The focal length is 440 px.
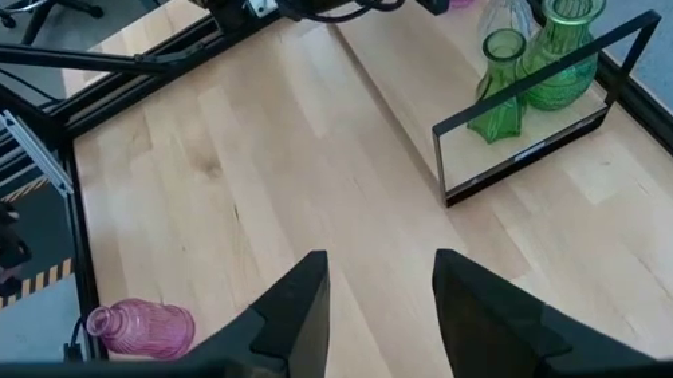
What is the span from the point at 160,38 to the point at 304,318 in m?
0.823

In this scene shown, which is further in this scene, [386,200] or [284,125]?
[284,125]

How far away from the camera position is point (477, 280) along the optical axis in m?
0.083

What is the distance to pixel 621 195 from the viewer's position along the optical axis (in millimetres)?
468

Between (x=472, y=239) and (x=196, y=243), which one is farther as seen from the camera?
(x=196, y=243)

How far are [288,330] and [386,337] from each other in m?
0.440

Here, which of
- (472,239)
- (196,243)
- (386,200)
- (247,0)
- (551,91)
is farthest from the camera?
(247,0)

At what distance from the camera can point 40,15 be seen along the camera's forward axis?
2309mm

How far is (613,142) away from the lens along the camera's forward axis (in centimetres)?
49.2

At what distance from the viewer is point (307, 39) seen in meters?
0.685

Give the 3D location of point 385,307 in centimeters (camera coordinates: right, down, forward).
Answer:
(5.5, 13.5, 49.0)

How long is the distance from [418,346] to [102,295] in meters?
0.441

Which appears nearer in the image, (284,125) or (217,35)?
(284,125)

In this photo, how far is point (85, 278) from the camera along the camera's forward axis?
61.5 centimetres

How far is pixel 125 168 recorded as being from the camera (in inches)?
27.01

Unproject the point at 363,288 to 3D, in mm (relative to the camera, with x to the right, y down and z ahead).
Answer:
(32, 117, 506)

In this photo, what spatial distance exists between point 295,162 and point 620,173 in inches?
15.35

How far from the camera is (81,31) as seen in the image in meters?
2.302

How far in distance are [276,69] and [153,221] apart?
296mm

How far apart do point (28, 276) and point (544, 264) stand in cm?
71.6

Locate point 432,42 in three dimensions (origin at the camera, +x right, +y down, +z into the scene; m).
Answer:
(0.124, -0.190, 0.565)

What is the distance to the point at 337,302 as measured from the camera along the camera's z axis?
50.8 centimetres

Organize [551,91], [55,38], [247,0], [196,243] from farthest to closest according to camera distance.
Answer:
[55,38] → [247,0] → [196,243] → [551,91]
